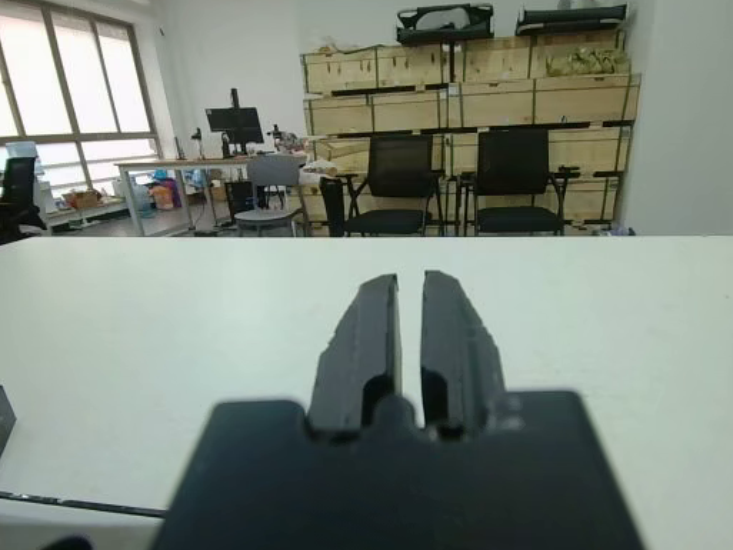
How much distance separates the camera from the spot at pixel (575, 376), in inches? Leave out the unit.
11.0
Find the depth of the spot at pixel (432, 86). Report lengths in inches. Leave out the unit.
126.0
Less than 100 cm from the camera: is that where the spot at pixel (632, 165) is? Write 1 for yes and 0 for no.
0
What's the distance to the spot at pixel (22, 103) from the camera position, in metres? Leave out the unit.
4.147
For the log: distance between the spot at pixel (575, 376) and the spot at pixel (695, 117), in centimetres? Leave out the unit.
255.9
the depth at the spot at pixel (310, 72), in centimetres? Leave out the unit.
347.1
